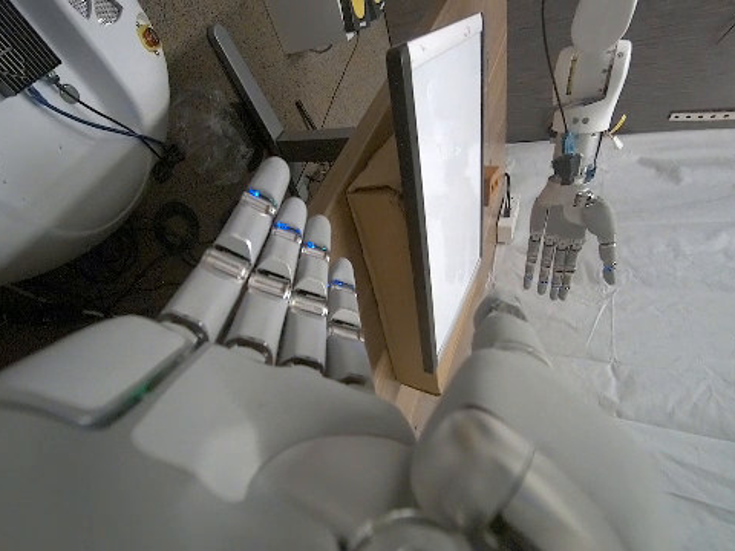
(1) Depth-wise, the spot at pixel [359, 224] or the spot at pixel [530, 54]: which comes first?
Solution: the spot at pixel [359, 224]
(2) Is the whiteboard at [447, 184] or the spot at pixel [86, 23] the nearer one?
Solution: the whiteboard at [447, 184]
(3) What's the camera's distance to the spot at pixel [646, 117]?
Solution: 1876 mm
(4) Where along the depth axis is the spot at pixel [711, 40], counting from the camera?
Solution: 1568 mm
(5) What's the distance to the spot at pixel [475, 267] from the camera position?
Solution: 476 mm
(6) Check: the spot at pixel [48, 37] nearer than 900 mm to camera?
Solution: yes
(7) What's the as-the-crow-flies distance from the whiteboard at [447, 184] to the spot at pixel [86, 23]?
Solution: 630 mm
